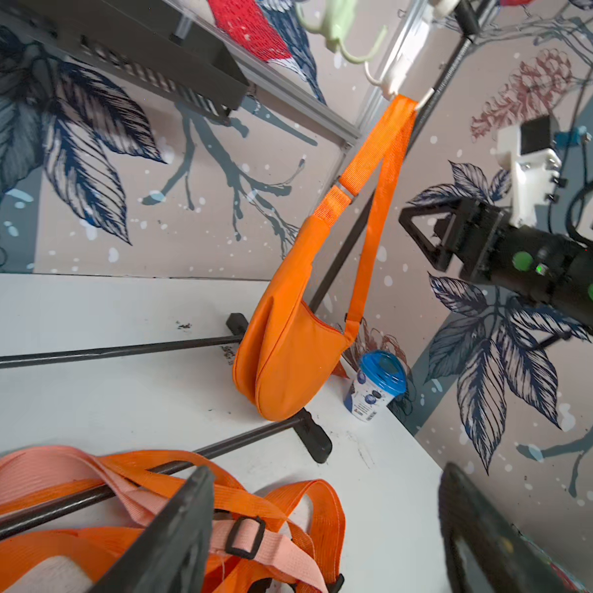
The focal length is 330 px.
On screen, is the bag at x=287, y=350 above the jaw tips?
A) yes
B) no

A) yes

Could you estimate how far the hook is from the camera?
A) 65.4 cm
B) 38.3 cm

B) 38.3 cm

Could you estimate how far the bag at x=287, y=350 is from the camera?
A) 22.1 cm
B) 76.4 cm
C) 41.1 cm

C) 41.1 cm

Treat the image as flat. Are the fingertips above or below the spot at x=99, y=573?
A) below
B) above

B) above

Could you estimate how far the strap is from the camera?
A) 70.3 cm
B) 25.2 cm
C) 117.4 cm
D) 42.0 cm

D) 42.0 cm

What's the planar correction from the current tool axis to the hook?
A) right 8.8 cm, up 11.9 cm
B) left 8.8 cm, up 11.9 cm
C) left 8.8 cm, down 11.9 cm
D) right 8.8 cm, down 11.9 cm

A) right 8.8 cm, up 11.9 cm

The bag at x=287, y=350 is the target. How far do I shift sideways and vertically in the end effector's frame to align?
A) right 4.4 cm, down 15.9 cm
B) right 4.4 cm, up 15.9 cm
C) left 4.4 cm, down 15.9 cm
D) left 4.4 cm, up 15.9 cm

C) left 4.4 cm, down 15.9 cm

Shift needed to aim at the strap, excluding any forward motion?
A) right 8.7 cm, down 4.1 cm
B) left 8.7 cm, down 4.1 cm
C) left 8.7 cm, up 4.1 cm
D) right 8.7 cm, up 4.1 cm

D) right 8.7 cm, up 4.1 cm

